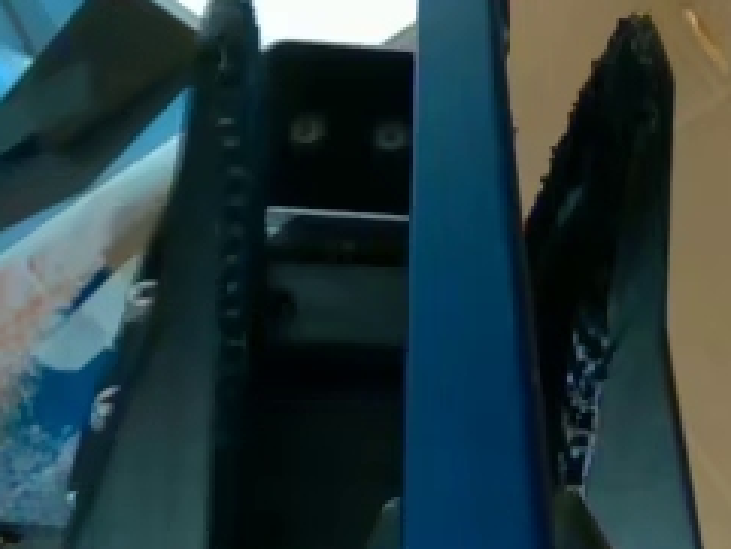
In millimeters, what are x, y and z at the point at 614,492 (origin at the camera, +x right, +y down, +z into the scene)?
(34, 29, 132)

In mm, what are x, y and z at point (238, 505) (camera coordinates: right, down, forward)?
(-18, 34, 151)

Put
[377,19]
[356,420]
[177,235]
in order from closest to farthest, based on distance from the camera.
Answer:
[177,235]
[356,420]
[377,19]

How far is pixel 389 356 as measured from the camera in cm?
17.4

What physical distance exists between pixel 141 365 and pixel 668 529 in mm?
74

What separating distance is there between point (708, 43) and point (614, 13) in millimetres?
93

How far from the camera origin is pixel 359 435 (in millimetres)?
164

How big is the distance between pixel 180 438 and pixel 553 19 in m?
0.868

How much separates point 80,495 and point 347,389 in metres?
0.053

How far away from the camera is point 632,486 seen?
0.434 feet

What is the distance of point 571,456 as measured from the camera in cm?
13.2

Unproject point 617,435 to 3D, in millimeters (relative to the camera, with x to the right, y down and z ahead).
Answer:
(34, 21, 130)

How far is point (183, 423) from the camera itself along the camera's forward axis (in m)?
0.128

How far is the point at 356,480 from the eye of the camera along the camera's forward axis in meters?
0.158

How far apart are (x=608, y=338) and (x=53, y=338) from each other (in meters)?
0.910

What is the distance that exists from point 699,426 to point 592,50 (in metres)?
0.365

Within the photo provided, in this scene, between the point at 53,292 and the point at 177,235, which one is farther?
the point at 53,292

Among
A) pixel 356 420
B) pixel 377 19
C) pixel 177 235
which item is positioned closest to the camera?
pixel 177 235

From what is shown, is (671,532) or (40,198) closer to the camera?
(671,532)

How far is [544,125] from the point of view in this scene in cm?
92.8

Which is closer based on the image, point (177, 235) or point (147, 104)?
point (177, 235)

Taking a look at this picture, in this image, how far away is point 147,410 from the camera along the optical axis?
12.8cm

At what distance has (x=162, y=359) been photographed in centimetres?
12.5
